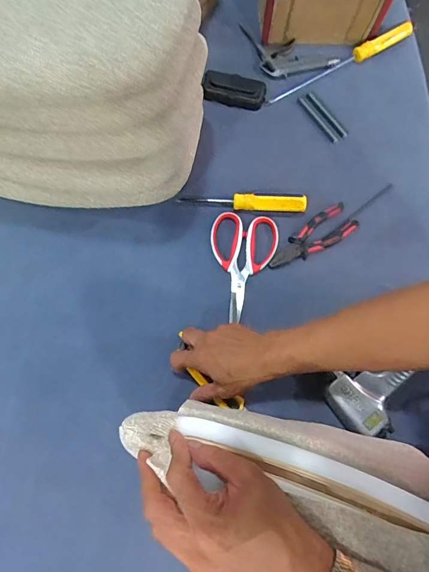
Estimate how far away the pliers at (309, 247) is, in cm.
58.1
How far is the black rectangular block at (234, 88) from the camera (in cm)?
64.4
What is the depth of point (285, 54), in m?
0.66
